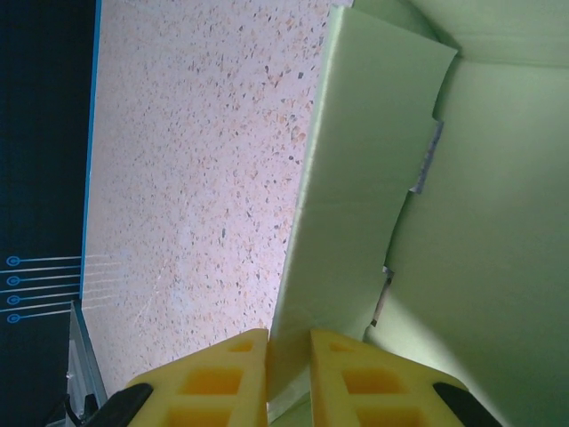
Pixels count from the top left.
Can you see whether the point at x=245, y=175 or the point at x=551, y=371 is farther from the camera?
the point at x=245, y=175

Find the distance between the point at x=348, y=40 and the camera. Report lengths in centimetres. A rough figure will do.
6 cm

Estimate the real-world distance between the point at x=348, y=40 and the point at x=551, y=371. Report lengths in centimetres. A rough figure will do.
8 cm

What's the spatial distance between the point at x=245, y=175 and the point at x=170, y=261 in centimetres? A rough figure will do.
12 cm

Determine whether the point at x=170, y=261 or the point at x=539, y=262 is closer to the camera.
the point at x=539, y=262

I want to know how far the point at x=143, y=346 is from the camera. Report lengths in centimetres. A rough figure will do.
30 cm

